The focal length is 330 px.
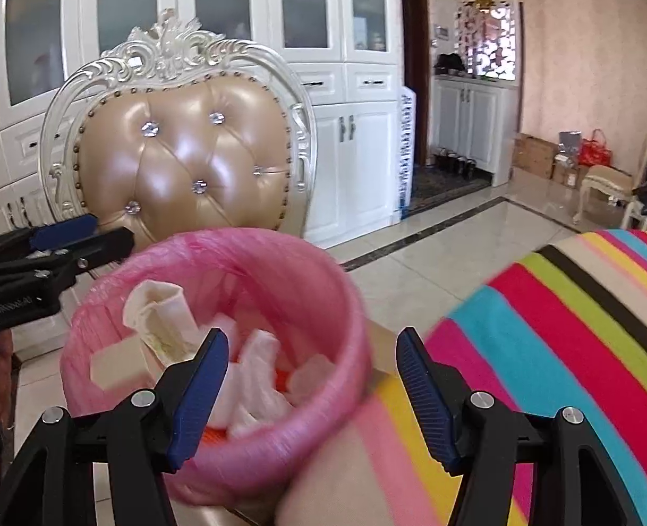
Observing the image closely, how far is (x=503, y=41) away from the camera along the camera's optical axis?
2182 mm

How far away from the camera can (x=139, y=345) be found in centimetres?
22.8

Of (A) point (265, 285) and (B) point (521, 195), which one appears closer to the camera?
(A) point (265, 285)

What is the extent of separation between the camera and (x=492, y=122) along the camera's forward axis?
2.454 metres

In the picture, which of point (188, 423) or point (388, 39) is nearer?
point (188, 423)

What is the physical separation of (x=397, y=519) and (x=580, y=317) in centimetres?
25.1

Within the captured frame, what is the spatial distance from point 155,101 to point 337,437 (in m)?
0.545

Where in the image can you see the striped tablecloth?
(602, 329)

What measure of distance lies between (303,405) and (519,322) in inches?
7.97

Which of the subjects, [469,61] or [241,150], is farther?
[469,61]

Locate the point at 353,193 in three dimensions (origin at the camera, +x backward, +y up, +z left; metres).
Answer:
(-1.743, 0.376, -0.163)

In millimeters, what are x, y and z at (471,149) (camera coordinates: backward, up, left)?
(-2740, 1063, -1410)

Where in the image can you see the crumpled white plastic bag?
[256,376]

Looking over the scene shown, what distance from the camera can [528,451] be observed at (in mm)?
62

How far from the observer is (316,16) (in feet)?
3.790

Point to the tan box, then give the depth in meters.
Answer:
(118, 366), 0.208 meters

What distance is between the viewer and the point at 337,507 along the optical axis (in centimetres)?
13.8

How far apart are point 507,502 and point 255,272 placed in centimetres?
30.7

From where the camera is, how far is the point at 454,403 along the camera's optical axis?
7.7 cm

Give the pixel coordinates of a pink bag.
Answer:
(336, 286)

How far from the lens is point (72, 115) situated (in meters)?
0.371
